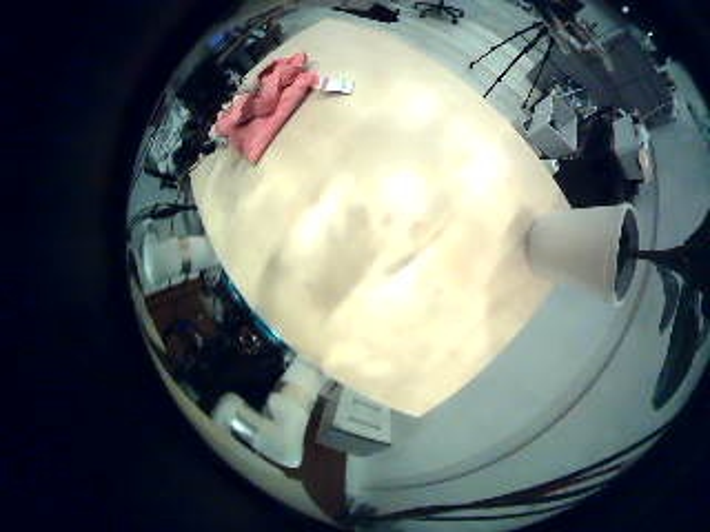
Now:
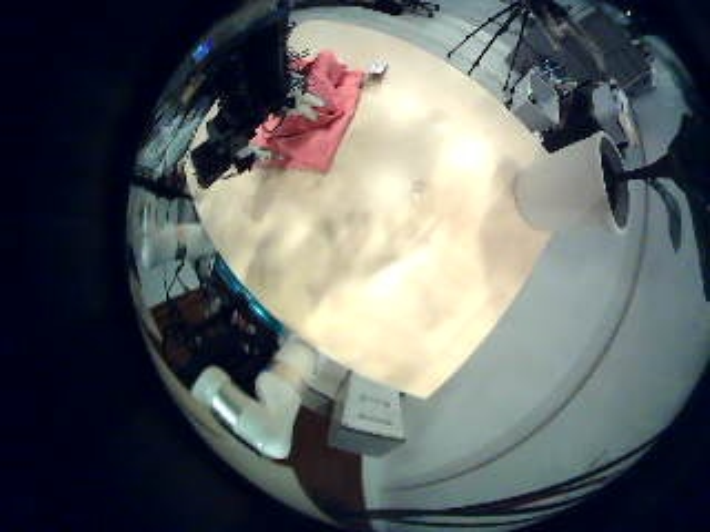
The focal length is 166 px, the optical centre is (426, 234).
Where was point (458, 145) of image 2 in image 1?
[476, 191]
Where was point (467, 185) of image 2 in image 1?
[480, 234]
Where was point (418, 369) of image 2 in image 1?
[413, 392]
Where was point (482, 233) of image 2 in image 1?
[489, 282]
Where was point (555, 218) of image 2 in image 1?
[561, 278]
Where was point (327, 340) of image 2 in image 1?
[332, 363]
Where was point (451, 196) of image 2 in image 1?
[463, 245]
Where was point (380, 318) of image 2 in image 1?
[384, 350]
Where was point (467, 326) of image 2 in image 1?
[462, 361]
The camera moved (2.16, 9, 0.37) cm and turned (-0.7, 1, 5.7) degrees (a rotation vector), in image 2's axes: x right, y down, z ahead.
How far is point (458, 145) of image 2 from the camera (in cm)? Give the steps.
Same point in image 1: (476, 191)
Lens distortion: too large to triangulate
Estimated depth ~ 33.3 cm
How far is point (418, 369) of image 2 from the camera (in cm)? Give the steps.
Same point in image 1: (413, 392)
Lens distortion: too large to triangulate
Estimated depth ~ 33.2 cm
